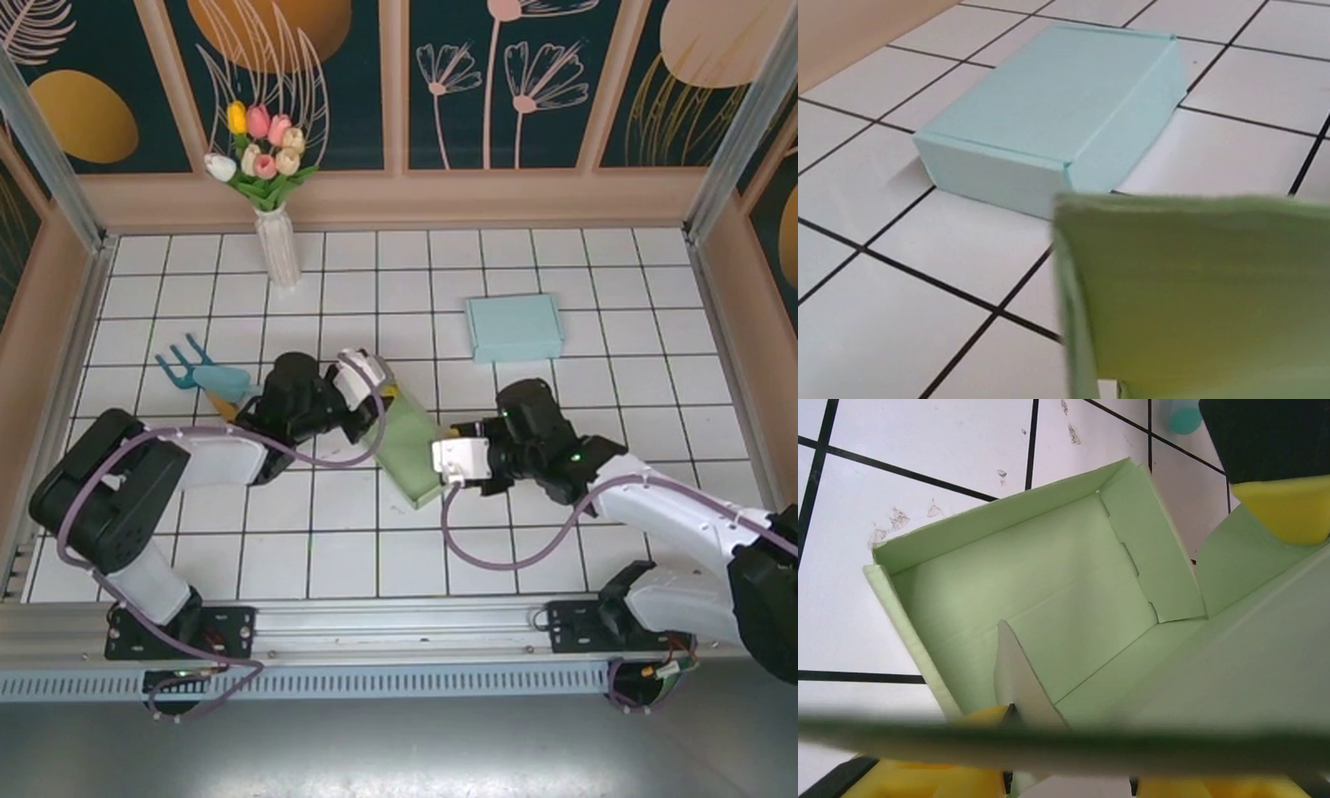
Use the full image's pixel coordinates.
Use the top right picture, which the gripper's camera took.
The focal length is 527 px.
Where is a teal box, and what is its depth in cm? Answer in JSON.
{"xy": [1059, 111], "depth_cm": 29.6}
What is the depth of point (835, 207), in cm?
32.3
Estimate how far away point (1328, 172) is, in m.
0.302
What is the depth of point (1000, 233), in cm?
29.3
